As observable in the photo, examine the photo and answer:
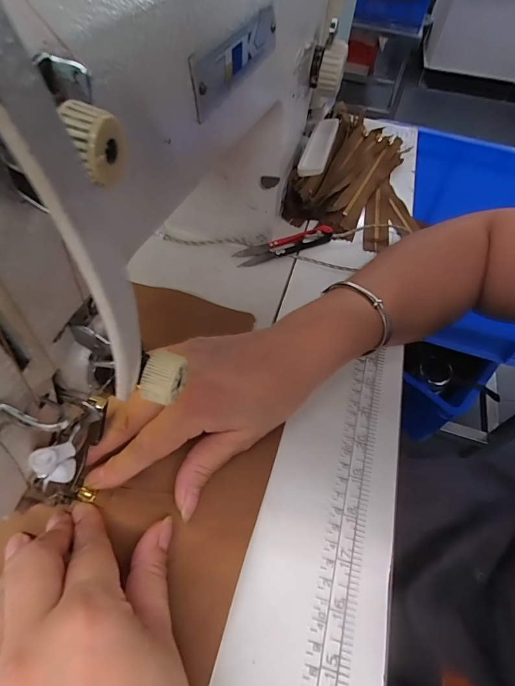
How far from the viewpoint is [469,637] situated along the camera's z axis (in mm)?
304

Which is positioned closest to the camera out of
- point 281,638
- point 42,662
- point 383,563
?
point 42,662

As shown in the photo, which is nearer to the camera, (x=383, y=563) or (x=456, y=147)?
(x=383, y=563)

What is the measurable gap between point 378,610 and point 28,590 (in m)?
0.177

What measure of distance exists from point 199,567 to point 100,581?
0.063 m

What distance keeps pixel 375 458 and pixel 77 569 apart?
0.622 ft

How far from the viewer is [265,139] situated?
0.299 meters

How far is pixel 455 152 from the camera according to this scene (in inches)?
27.65

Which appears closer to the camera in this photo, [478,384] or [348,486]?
[348,486]

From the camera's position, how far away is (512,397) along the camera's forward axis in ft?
3.484

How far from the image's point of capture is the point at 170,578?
207 mm

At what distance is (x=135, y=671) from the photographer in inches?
5.71

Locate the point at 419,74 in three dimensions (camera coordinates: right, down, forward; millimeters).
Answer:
(919, -1527, 2178)

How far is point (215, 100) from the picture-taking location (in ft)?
0.546

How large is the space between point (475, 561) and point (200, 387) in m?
0.312

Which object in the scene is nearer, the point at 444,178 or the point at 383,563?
the point at 383,563

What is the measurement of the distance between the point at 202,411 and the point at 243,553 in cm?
8.8

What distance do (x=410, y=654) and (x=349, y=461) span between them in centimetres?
16.5

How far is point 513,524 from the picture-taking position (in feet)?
1.165

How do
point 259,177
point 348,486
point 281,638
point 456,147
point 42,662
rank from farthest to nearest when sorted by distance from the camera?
point 456,147, point 259,177, point 348,486, point 281,638, point 42,662

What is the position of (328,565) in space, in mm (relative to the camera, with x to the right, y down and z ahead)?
(42, 131, 225)

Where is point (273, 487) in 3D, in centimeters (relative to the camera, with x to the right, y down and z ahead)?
(1.0, 9.3, 24.8)

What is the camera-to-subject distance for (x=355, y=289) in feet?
0.917
